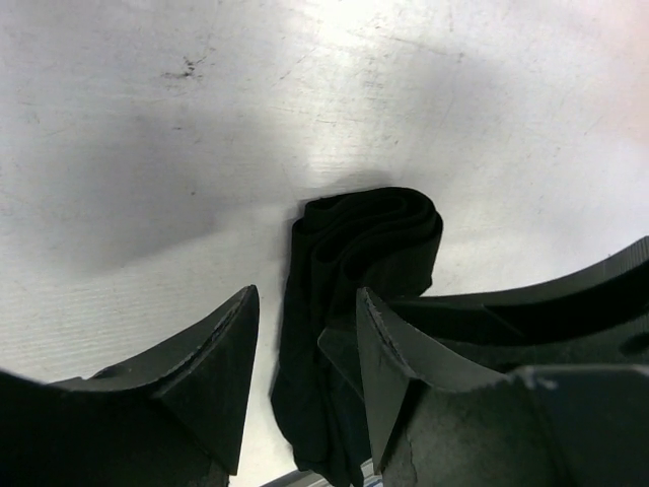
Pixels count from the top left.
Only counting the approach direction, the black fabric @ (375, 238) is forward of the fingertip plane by 47mm.
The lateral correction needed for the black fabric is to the right.
